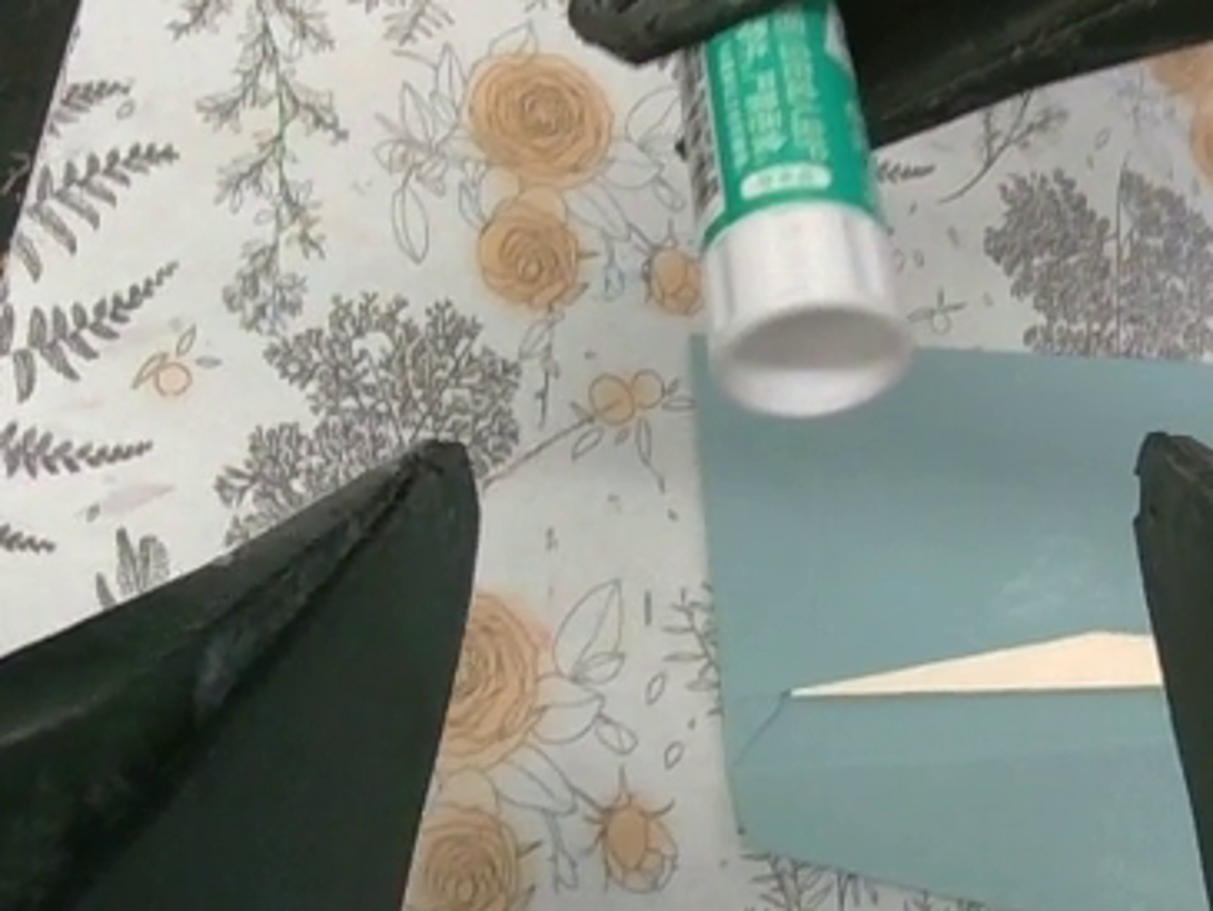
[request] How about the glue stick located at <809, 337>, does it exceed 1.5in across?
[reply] no
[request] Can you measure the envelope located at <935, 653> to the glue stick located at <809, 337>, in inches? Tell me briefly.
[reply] roughly 9.9in
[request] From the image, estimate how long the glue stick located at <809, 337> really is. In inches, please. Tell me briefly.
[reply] About 1.7in.
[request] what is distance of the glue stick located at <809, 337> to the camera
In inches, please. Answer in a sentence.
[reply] The depth is 5.3in.
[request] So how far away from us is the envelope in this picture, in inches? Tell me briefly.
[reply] Estimated at 14.6in.
